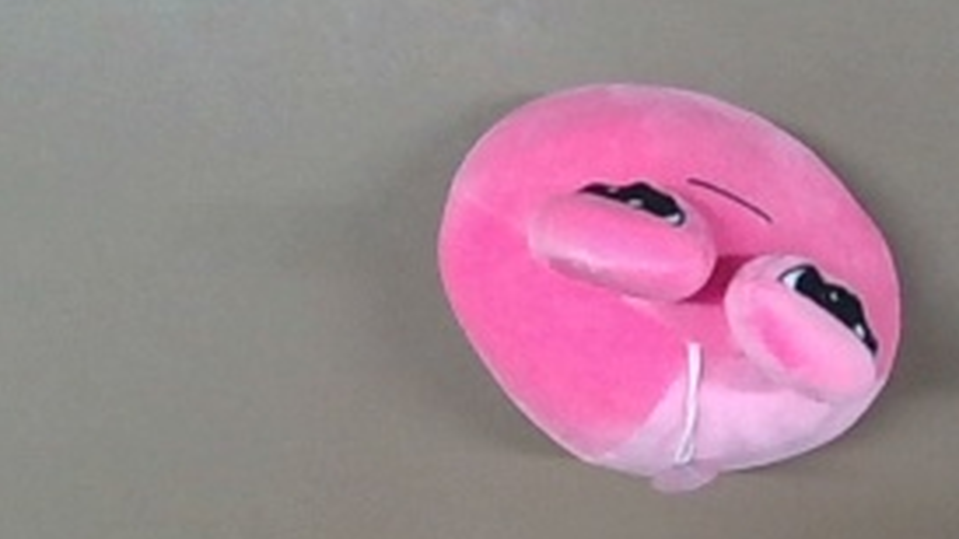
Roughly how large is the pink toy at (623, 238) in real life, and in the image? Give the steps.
True size ≈ 17.4 cm
Edges: (504, 119), (823, 438)
Size in pixels = sqrt((823 - 504)^2 + (438 - 119)^2) = 451 px
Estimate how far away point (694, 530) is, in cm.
62.3
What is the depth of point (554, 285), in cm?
48.6
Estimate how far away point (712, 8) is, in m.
0.571
